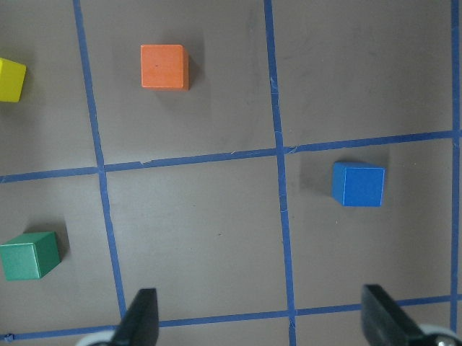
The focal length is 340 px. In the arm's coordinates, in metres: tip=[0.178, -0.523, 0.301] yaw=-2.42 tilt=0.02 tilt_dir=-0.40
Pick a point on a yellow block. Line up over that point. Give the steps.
Yellow block: pixel (11, 71)
Spot straight below the gripper: (244, 194)
Offset right in the picture: about -0.285 m
Offset up in the picture: about 0.167 m
Picture right, in the arm's axes = (cos(yaw), sin(yaw)) = (cos(-2.42), sin(-2.42)) = (-0.751, -0.661)
Picture up, in the arm's axes = (-sin(yaw), cos(yaw)) = (0.661, -0.751)
Move = offset right * picture right + offset up * picture up = -0.285 * (-0.751, -0.661) + 0.167 * (0.661, -0.751) = (0.324, 0.063) m
Goal = tip + move = (0.178, -0.523) + (0.324, 0.063) = (0.502, -0.460) m
Length of the move = sqrt(0.324^2 + 0.063^2) = 0.330 m
Lined up before the move (within 0.02 m)? 0.330 >= 0.02, so no
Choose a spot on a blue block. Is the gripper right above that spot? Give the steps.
Blue block: pixel (358, 182)
Spot straight below the gripper: (244, 194)
Offset right in the picture: about 0.138 m
Offset up in the picture: about 0.022 m
Picture right, in the arm's axes = (cos(yaw), sin(yaw)) = (cos(-2.42), sin(-2.42)) = (-0.751, -0.661)
Picture up, in the arm's axes = (-sin(yaw), cos(yaw)) = (0.661, -0.751)
Move = offset right * picture right + offset up * picture up = 0.138 * (-0.751, -0.661) + 0.022 * (0.661, -0.751) = (-0.089, -0.108) m
Goal = tip + move = (0.178, -0.523) + (-0.089, -0.108) = (0.089, -0.631) m
Length of the move = sqrt((-0.089)^2 + (-0.108)^2) = 0.140 m
Lined up (within 0.02 m)? 0.140 >= 0.02, so no
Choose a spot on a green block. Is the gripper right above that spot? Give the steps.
Green block: pixel (29, 255)
Spot straight below the gripper: (244, 194)
Offset right in the picture: about -0.276 m
Offset up in the picture: about -0.065 m
Picture right, in the arm's axes = (cos(yaw), sin(yaw)) = (cos(-2.42), sin(-2.42)) = (-0.751, -0.661)
Picture up, in the arm's axes = (-sin(yaw), cos(yaw)) = (0.661, -0.751)
Move = offset right * picture right + offset up * picture up = -0.276 * (-0.751, -0.661) + (-0.065) * (0.661, -0.751) = (0.164, 0.231) m
Goal = tip + move = (0.178, -0.523) + (0.164, 0.231) = (0.342, -0.292) m
Length of the move = sqrt(0.164^2 + 0.231^2) = 0.283 m
Lined up (within 0.02 m)? 0.283 >= 0.02, so no
